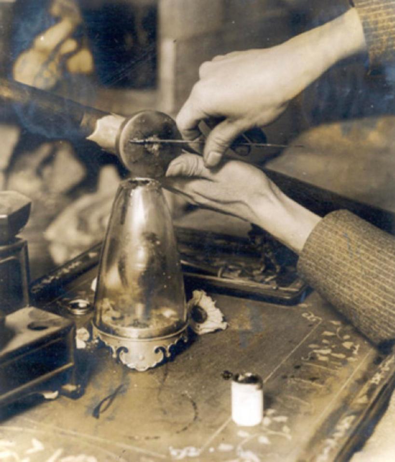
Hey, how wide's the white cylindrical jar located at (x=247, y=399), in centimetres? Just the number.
2.5
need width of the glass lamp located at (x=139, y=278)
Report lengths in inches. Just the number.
2.9
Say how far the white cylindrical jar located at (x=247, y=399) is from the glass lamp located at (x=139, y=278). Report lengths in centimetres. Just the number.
15.9
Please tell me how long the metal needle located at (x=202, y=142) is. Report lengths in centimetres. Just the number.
15.5
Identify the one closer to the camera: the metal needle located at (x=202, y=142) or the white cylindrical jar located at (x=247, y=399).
white cylindrical jar
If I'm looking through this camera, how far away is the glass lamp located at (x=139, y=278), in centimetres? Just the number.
81.4
